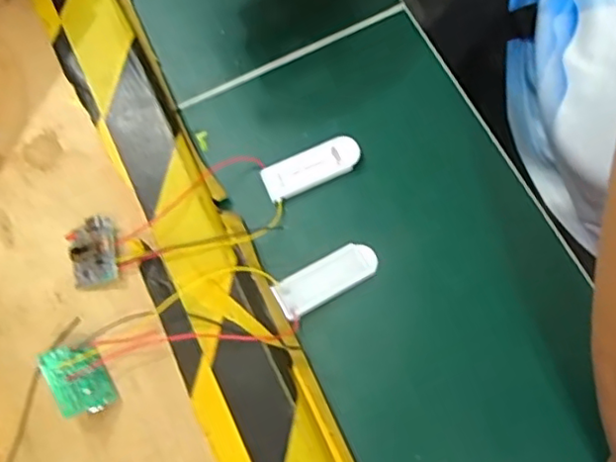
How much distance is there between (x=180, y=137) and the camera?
355 mm

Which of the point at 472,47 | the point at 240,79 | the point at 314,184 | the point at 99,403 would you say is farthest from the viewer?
the point at 472,47

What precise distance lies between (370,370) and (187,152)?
15.9 centimetres

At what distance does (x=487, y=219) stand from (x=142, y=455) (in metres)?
0.215

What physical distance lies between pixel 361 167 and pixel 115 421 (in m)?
0.186

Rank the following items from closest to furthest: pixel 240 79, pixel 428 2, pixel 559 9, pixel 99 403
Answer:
pixel 99 403, pixel 240 79, pixel 559 9, pixel 428 2

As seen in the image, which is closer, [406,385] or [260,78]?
[406,385]

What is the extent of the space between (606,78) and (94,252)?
334 mm

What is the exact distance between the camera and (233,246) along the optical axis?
330mm

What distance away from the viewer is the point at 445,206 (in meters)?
0.337

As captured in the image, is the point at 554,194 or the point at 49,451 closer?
the point at 49,451

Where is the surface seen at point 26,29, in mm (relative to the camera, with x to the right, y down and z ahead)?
(-173, -126, 394)

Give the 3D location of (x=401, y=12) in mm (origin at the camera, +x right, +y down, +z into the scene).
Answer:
(62, -142, 384)

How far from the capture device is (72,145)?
0.363 meters

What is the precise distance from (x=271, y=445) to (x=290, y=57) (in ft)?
0.757

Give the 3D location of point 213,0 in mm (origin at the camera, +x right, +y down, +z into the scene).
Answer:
(-61, -151, 401)

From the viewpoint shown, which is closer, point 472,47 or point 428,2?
point 472,47

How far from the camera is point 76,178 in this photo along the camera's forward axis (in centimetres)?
35.6

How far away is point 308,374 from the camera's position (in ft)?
1.026

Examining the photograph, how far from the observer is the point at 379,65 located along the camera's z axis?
1.201 feet

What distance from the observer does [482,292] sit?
324mm

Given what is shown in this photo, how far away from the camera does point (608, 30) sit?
0.389 metres

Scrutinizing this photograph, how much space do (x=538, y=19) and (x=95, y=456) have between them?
40.4 cm
